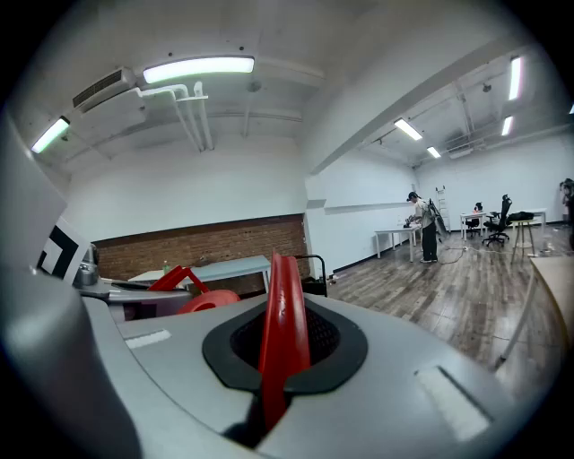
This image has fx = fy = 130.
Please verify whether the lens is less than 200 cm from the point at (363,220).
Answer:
No
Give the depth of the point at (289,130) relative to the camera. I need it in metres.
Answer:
About 2.325 m
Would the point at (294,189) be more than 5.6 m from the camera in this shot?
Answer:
No
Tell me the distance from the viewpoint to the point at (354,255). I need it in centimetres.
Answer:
About 305.0 cm
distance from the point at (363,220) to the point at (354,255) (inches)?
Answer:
About 37.7 in
